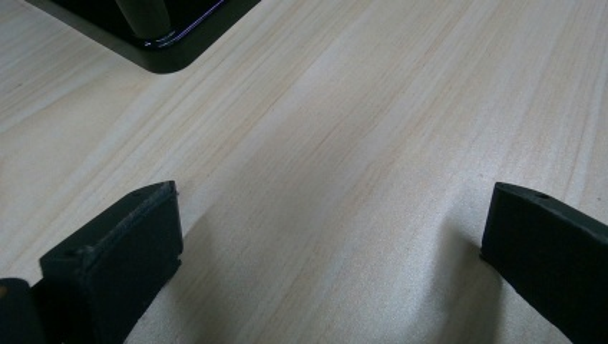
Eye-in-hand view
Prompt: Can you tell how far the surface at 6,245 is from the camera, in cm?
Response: 9.9 cm

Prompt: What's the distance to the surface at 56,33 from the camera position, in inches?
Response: 5.6 in

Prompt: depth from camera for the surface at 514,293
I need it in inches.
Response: 3.7 in

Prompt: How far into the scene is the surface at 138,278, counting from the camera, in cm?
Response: 6.7 cm

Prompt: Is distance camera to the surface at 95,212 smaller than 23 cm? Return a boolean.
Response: True

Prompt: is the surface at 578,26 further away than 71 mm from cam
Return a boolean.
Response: True

